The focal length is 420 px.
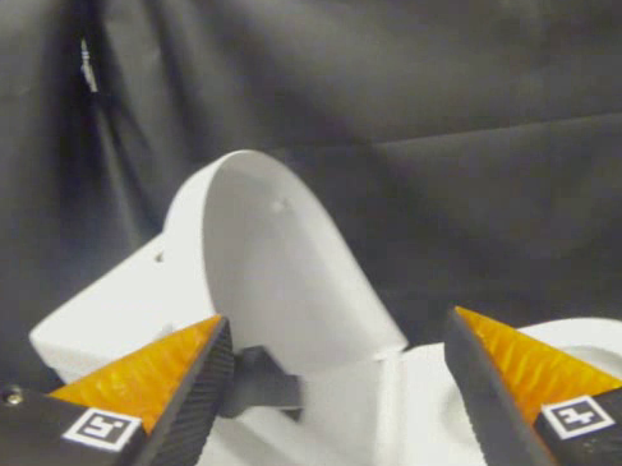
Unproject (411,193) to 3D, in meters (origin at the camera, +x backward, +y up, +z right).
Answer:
(-0.741, 0.079, 0.183)

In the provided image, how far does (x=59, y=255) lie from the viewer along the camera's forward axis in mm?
659

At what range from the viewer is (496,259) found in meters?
0.759

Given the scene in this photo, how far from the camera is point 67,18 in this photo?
1.857ft

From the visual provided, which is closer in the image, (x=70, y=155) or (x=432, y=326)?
(x=70, y=155)

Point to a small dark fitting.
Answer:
(262,383)

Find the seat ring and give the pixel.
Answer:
(608, 346)

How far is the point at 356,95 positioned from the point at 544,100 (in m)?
0.337

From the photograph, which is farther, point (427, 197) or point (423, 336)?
point (423, 336)

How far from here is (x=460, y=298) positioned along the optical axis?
818 mm

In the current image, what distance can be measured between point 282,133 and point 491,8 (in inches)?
18.03

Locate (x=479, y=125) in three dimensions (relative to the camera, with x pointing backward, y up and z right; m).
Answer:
(-0.658, 0.205, 0.292)

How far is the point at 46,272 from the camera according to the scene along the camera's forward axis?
0.644m

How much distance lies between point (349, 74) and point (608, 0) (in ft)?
1.714

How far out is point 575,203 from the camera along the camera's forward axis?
672 mm

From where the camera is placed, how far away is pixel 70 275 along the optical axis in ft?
2.225

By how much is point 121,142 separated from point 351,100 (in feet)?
1.461

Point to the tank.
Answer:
(109, 313)

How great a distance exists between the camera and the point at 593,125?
0.603m

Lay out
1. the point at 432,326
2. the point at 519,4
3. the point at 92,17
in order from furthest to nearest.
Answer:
1. the point at 432,326
2. the point at 92,17
3. the point at 519,4
